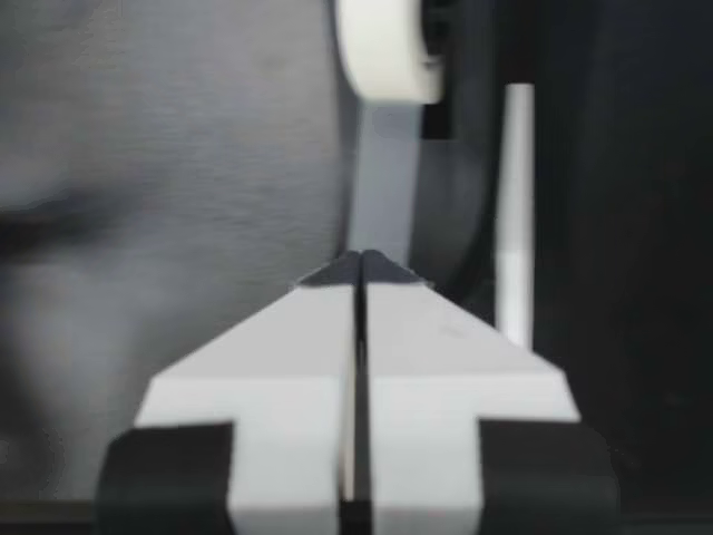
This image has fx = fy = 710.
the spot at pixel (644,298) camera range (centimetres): 25.1
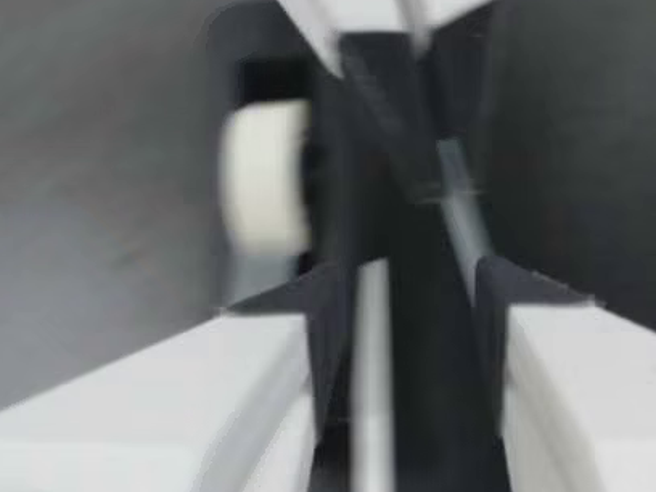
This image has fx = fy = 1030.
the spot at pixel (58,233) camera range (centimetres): 43.0
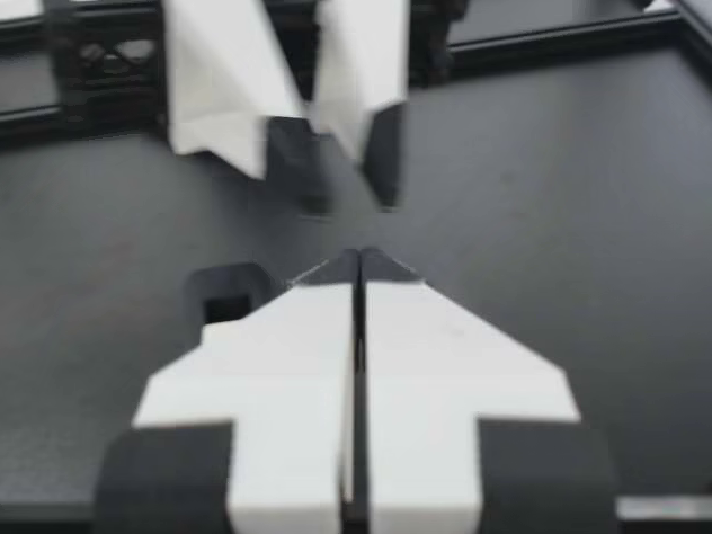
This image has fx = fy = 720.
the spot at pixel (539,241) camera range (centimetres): 52.9
